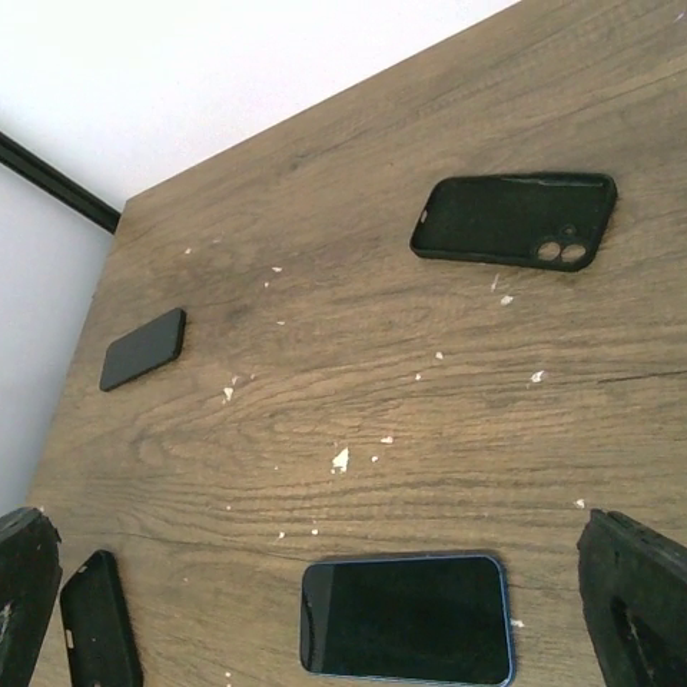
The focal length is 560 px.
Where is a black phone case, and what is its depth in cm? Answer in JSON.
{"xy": [543, 221], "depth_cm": 40.9}
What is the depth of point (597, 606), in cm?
8.9
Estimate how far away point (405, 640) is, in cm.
34.5
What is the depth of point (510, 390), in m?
0.379
